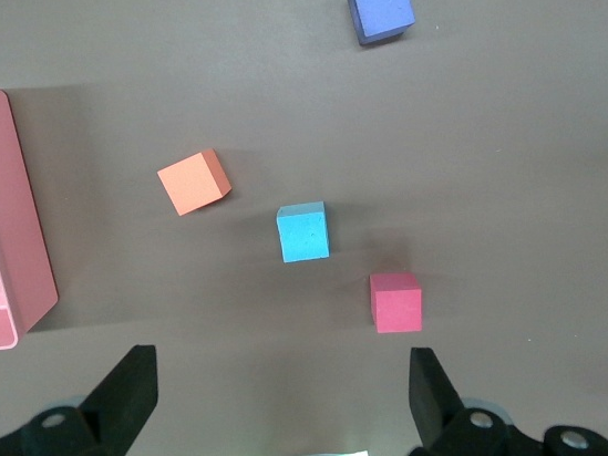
Toward which side of the image, left or right, must the pink bin at pixel (4, 287) move to be horizontally centred?
Right

The pink bin at pixel (4, 287) is the target. Which way does the blue block at pixel (300, 223) have to move in the image to reach it, right or left?
Left

Considering only width, is the blue block at pixel (300, 223) too wide to pass between fingers opened to 4 cm? (Y/N)
Y

